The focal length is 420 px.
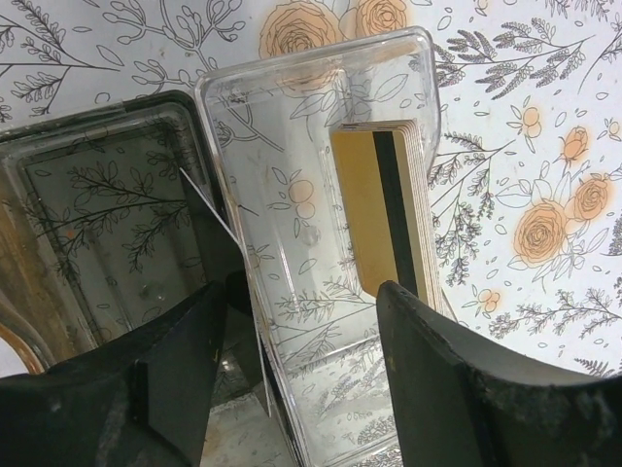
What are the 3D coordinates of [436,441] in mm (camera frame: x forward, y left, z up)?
(83, -25, -41)

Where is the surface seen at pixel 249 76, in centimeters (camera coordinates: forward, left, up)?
(18.6, 2.7, 6.9)

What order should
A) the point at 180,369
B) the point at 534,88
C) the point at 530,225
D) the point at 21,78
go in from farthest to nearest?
the point at 530,225 > the point at 534,88 > the point at 21,78 > the point at 180,369

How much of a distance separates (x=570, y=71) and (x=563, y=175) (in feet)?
0.193

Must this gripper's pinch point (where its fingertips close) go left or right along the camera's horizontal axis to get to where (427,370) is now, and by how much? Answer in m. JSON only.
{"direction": "right", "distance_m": 0.028}

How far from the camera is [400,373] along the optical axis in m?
0.112

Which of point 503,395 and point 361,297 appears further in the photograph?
point 361,297

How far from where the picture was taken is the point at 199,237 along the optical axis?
0.650 ft

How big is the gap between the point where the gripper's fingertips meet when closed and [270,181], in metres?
0.071

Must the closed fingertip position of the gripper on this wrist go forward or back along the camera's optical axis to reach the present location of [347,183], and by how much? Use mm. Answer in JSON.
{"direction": "forward", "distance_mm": 54}

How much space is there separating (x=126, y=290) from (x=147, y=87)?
91 millimetres

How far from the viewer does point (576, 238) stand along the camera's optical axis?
27.1cm

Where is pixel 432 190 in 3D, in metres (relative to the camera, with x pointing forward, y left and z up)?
(0.230, -0.066, 0.023)

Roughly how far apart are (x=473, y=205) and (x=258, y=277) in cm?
12.8

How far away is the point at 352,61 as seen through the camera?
0.653ft

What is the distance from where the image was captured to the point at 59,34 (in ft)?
0.531

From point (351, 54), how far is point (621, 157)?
0.627 feet

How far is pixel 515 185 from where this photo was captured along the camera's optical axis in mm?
246

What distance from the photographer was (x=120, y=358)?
0.258 feet

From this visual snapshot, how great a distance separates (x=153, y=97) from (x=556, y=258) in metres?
0.253

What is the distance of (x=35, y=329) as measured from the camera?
18.2cm

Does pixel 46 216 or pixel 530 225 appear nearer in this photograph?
pixel 46 216

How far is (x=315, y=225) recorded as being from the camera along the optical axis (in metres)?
0.214

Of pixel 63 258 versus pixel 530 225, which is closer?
pixel 63 258

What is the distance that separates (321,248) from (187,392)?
5.06 inches

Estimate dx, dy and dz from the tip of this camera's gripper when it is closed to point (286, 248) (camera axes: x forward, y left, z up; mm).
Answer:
(64, 9, 12)

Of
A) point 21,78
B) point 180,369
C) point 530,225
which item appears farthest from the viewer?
point 530,225
